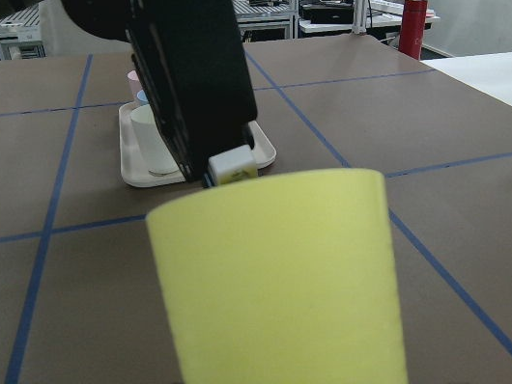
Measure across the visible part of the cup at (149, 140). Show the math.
Actual size ≈ 10.0 cm
Endpoints: (135, 108), (165, 174)
Apparent size = √((165 − 135)² + (174 − 108)²) = 72 px
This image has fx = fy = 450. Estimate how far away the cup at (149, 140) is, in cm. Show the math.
Distance from the camera = focal length × actual size ÷ apparent size = 450 × 10.0 ÷ 72 = 62.5 cm
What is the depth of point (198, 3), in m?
0.186
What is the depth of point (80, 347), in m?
0.376
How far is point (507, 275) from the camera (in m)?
0.451
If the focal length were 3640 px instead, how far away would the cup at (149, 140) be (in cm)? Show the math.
Distance from the camera = focal length × actual size ÷ apparent size = 3640 × 10.0 ÷ 72 = 505.6 cm
